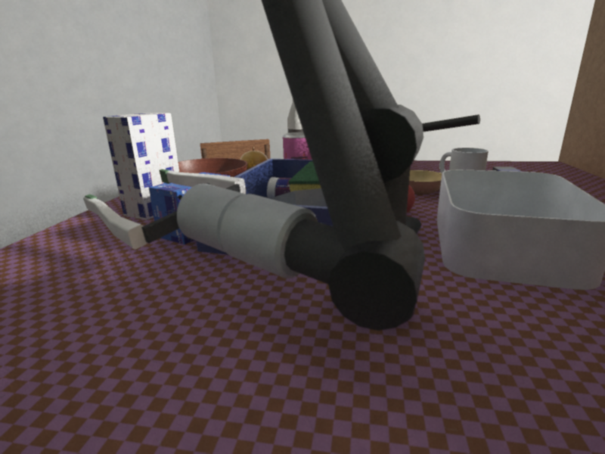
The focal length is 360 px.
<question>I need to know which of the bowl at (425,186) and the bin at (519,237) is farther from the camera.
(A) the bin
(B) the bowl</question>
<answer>B</answer>
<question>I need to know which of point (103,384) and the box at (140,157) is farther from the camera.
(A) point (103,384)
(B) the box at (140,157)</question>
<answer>B</answer>
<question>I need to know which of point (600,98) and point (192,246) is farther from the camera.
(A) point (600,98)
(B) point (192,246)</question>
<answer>A</answer>
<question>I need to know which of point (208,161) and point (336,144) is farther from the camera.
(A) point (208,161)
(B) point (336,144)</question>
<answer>A</answer>
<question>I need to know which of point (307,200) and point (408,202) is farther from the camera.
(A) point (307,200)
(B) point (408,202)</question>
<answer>B</answer>
